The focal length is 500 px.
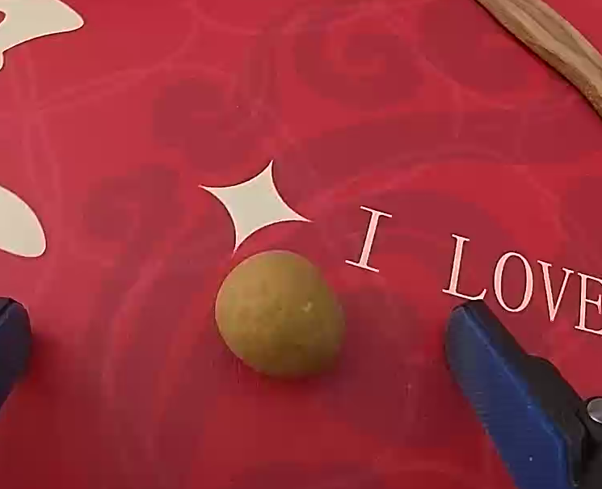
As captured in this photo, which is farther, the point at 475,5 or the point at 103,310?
the point at 475,5

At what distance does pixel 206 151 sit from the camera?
0.139 meters

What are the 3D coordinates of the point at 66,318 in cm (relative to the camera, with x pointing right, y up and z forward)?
(-5.7, -2.0, 11.3)

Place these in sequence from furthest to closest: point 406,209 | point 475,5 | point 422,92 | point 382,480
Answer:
point 475,5 > point 422,92 > point 406,209 > point 382,480

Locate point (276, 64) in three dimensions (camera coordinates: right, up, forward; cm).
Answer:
(-0.7, 5.9, 15.8)

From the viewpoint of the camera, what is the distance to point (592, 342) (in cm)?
12.6

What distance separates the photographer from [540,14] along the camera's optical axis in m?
0.177

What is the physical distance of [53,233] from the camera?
0.400ft

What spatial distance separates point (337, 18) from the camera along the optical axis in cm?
17.2

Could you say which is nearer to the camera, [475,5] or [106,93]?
[106,93]

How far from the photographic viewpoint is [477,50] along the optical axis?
0.569ft

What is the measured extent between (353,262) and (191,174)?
51 millimetres

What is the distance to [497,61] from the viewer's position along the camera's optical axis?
0.563 feet

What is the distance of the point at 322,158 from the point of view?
5.61 inches

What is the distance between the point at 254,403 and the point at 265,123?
81mm

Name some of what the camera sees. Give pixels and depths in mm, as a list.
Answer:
- yellow-green fruit (279,325): 99 mm

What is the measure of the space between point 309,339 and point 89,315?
5.5 cm

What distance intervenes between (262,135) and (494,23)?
117mm
